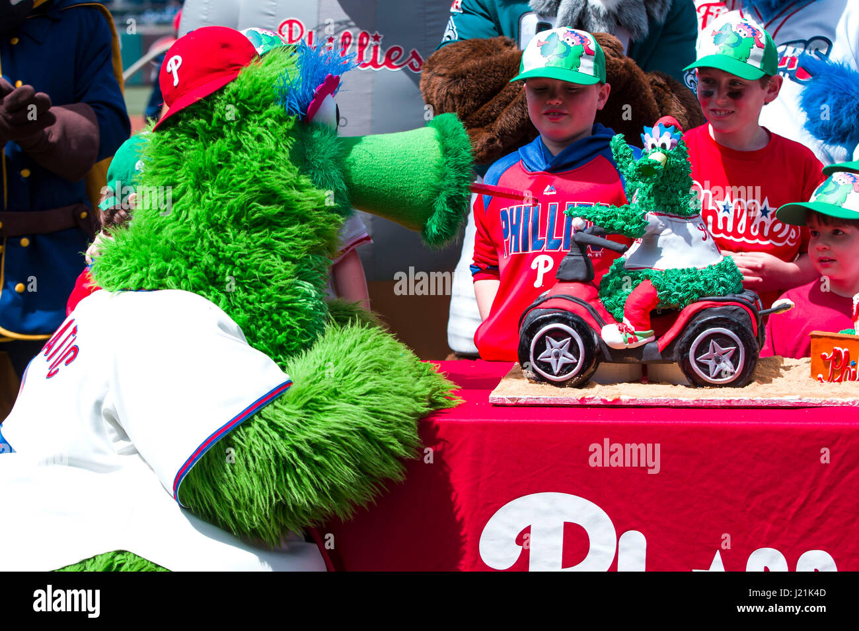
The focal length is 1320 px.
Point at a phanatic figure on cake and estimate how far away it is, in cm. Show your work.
Location: (660, 239)
Endpoints: (651, 340), (661, 119)
Size in the image = √((661 − 651)² + (340 − 119)²) = 221 px
True size ≈ 34.8 cm
Distance = focal length × true size / size in the image = 1320 × 34.8 / 221 = 207.9 cm
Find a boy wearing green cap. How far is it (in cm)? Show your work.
Location: (544, 187)
Endpoints: (495, 360), (587, 33)
Size in the image = √((587 − 495)² + (360 − 33)²) = 340 px
True size ≈ 66.6 cm
Distance = focal length × true size / size in the image = 1320 × 66.6 / 340 = 258.6 cm
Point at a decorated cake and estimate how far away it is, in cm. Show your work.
Location: (645, 283)
Endpoints: (586, 384), (678, 126)
Size in the image = √((678 − 586)² + (384 − 126)²) = 274 px
True size ≈ 42.8 cm
Distance = focal length × true size / size in the image = 1320 × 42.8 / 274 = 206.2 cm
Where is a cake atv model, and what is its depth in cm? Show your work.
Location: (678, 334)
Endpoints: (521, 319), (761, 342)
Size in the image = √((761 − 521)² + (342 − 319)²) = 241 px
True size ≈ 37.4 cm
Distance = focal length × true size / size in the image = 1320 × 37.4 / 241 = 204.8 cm
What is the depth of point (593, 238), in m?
2.066
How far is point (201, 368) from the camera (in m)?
1.843
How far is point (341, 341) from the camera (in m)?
1.991
